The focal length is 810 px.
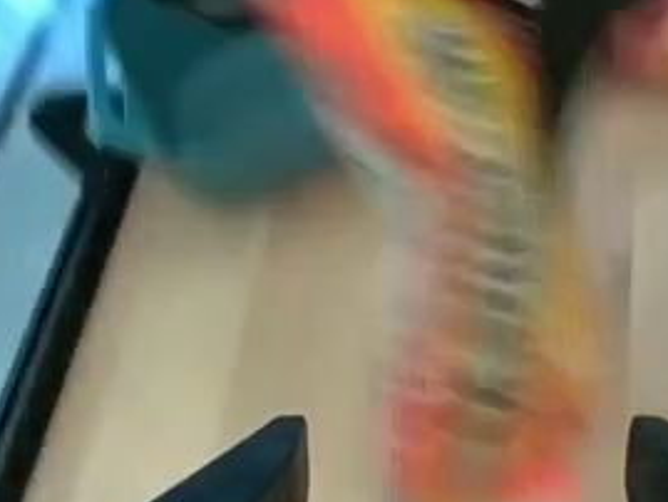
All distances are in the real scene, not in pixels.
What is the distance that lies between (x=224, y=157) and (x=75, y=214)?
0.362 feet

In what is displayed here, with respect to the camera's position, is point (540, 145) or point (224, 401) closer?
point (540, 145)

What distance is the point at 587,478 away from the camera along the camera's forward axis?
30.7cm

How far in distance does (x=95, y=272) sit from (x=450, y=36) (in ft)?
1.11

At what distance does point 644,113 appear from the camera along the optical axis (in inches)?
15.34

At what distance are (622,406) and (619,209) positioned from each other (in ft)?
0.32

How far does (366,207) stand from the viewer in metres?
0.42

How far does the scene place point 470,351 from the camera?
15.3cm

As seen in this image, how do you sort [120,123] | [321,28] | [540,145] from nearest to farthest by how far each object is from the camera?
[321,28]
[540,145]
[120,123]

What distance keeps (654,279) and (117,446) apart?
10.39 inches

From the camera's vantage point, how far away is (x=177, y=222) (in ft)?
1.51

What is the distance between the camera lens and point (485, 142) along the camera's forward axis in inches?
6.02

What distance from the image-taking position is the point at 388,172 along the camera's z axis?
0.15m

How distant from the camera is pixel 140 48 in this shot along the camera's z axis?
0.48 meters

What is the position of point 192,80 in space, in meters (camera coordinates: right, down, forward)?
(-0.087, -0.105, 0.513)

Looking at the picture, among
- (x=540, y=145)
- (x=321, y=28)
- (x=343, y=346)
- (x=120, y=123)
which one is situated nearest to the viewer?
(x=321, y=28)

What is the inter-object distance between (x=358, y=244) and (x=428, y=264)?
0.26m

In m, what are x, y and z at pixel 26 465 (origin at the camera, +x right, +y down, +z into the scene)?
(-0.152, 0.107, 0.401)

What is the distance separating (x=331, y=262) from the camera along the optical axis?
0.41 metres

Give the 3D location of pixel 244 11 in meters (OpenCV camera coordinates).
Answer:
(-0.026, -0.071, 0.247)

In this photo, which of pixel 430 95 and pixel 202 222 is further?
pixel 202 222

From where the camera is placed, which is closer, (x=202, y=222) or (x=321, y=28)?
(x=321, y=28)

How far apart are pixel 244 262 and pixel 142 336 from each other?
0.07 meters
